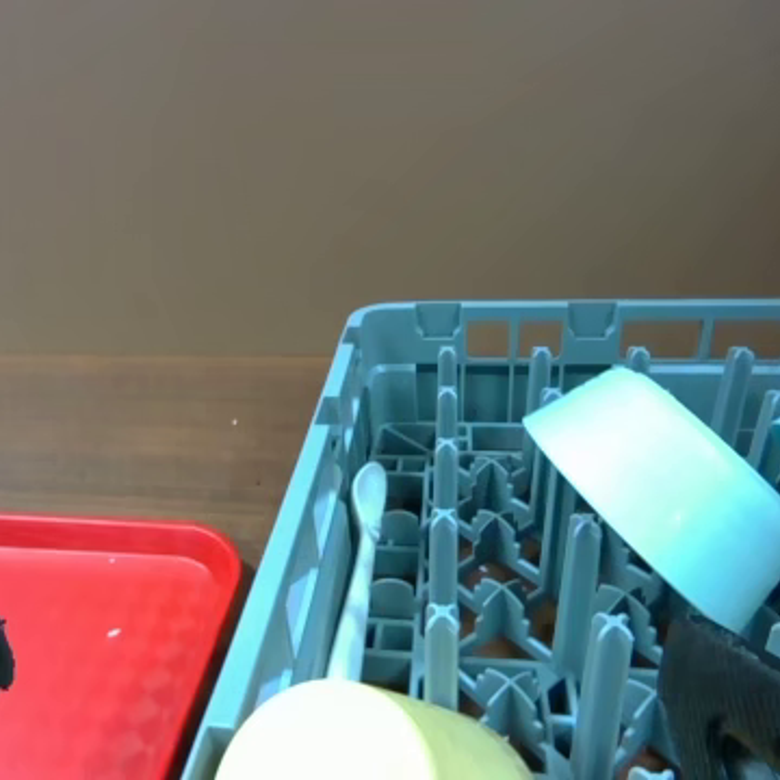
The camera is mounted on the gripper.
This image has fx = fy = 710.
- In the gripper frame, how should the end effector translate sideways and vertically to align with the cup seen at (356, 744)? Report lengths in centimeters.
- right by 0.7 centimeters, then down by 6.9 centimeters
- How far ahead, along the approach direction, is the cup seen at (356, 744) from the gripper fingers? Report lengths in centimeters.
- approximately 4.0 centimeters
